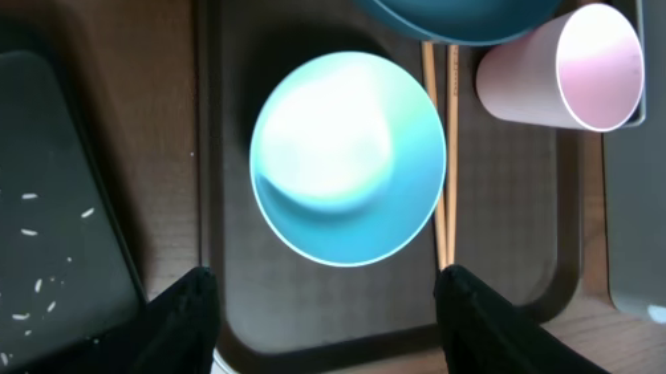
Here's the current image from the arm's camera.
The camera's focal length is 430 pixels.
> Would rotating the camera to the left push the pink cup further from the centre of view? Return JSON.
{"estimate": "yes"}
> Seen from the wrist camera, if the arm fetches the pink cup and brings it back to the gripper's starting point, is the trip out a move to the left? Return JSON.
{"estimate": "no"}
